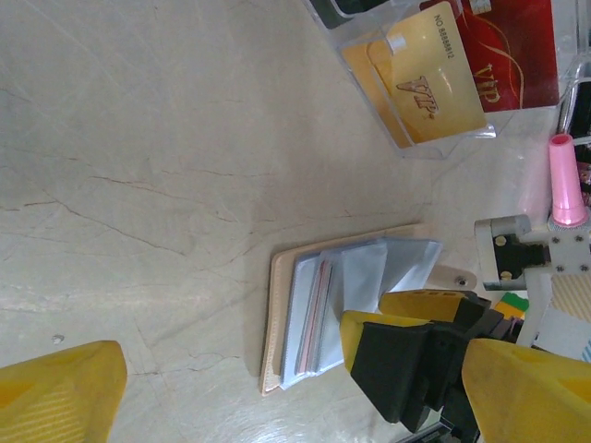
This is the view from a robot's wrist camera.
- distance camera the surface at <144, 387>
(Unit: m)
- 0.188 m.
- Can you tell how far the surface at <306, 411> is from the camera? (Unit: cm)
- 28.9 cm.
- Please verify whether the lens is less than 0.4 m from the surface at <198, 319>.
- Yes.
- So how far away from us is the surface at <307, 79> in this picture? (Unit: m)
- 0.187 m.
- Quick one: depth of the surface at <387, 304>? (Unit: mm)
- 286 mm.
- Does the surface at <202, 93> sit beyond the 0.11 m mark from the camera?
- Yes.
